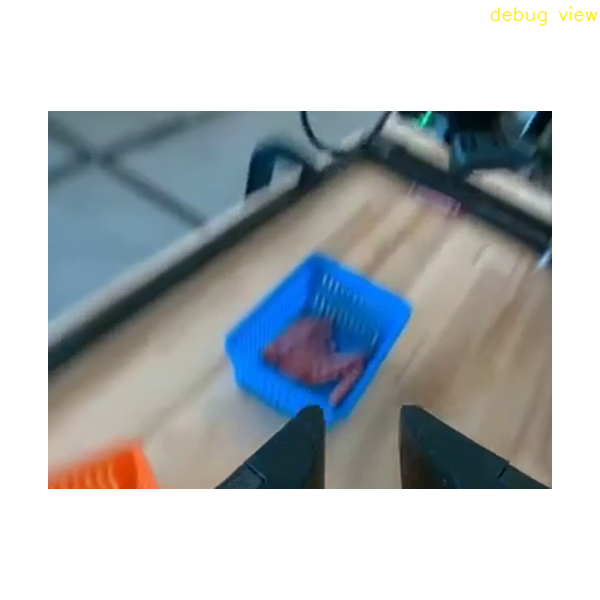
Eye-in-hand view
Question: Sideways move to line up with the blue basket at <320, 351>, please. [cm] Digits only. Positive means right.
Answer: -1.4

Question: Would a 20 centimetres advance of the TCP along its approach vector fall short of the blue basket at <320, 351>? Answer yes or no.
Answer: Yes.

